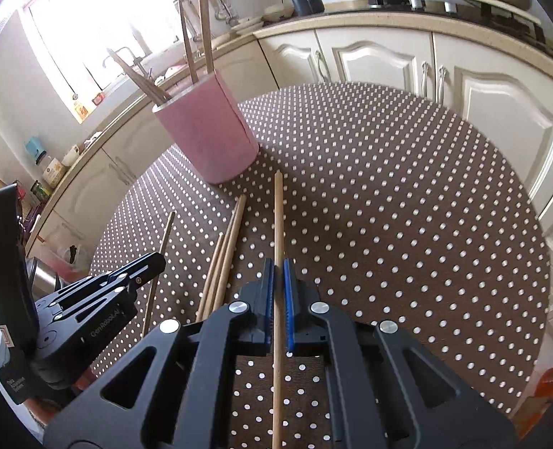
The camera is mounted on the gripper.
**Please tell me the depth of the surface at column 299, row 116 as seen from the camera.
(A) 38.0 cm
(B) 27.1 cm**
B

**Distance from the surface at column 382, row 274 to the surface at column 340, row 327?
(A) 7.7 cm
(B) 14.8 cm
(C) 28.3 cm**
A

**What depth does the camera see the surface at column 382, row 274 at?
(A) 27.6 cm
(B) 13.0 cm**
B

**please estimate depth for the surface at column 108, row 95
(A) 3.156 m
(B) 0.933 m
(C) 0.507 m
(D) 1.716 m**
B

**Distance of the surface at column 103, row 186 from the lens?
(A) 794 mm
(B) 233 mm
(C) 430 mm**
A

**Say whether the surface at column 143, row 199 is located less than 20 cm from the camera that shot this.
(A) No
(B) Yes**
A

